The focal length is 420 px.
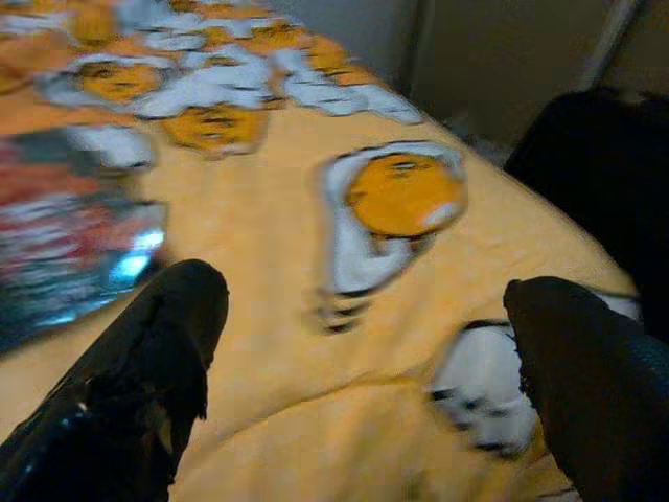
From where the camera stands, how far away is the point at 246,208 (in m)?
0.364

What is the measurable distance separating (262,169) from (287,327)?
7.12 inches

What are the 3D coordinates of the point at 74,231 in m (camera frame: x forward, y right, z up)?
(0.287, -0.176, 0.011)

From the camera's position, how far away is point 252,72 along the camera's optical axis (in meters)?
0.588

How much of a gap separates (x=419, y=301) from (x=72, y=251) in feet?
0.799

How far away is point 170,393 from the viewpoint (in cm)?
6.8

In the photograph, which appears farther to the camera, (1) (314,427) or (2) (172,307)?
(1) (314,427)

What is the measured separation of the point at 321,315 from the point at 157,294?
0.741 feet

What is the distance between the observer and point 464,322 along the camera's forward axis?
1.040ft

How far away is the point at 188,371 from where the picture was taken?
7.4cm

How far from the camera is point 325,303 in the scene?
1.007 feet

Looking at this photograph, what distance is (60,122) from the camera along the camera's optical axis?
17.45 inches

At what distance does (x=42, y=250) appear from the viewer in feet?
0.885

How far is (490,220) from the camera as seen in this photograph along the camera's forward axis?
15.46 inches

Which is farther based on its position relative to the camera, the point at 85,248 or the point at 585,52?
the point at 585,52

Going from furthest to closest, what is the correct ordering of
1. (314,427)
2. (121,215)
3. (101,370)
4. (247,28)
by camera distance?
(247,28) > (121,215) > (314,427) > (101,370)

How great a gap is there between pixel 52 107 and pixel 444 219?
44.3 cm

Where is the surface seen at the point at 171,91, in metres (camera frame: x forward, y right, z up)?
(0.521, -0.200, 0.192)

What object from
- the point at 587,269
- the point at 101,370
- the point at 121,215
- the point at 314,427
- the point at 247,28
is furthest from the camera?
the point at 247,28

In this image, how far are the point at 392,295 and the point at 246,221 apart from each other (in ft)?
0.438

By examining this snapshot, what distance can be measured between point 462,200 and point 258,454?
0.937ft

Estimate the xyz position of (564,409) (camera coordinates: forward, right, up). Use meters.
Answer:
(0.078, 0.042, -0.030)

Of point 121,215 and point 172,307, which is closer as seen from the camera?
point 172,307
